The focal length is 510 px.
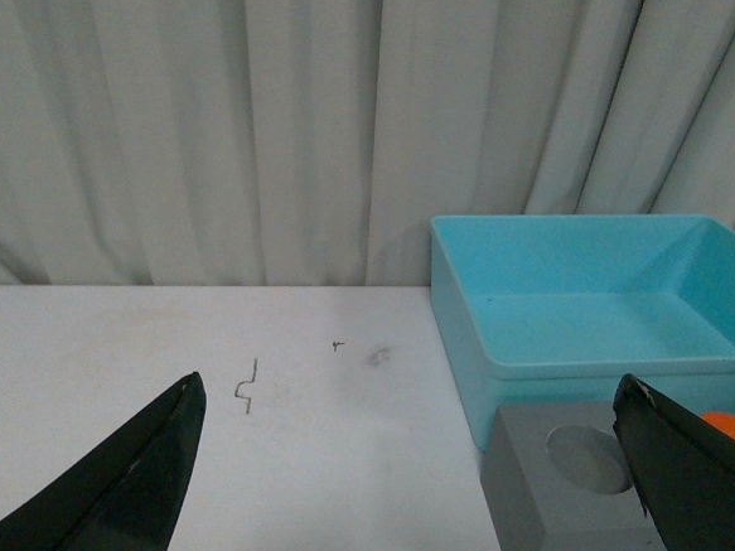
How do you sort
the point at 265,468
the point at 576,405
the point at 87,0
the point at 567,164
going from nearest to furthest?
1. the point at 576,405
2. the point at 265,468
3. the point at 87,0
4. the point at 567,164

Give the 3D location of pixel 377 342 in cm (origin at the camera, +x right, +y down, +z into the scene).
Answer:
(1.0, 6.9, 51.8)

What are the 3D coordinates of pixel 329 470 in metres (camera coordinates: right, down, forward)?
(-0.029, 0.150, 0.386)

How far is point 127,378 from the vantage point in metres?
0.466

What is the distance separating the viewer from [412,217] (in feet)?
1.799

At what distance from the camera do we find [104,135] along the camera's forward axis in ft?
1.600

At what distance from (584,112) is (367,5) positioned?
0.753ft

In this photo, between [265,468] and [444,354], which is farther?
[444,354]

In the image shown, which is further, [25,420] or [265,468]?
[25,420]

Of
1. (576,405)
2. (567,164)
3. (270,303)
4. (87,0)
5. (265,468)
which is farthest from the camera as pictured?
(270,303)

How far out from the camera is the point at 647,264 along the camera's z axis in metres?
0.585

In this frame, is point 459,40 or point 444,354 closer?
point 459,40

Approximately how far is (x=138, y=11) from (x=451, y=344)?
39.4 centimetres

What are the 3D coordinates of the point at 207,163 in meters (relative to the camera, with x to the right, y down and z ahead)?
(-0.162, -0.114, 0.505)

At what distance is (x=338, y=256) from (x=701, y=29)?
0.406 metres

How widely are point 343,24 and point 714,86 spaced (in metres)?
0.361

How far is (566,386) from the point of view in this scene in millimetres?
354

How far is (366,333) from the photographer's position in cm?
53.0

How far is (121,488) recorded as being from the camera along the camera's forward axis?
70mm

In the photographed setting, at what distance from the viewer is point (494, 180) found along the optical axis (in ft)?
1.776

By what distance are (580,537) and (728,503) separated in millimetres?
226

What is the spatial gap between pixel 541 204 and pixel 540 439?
30.2 cm

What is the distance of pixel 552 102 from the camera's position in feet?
1.613
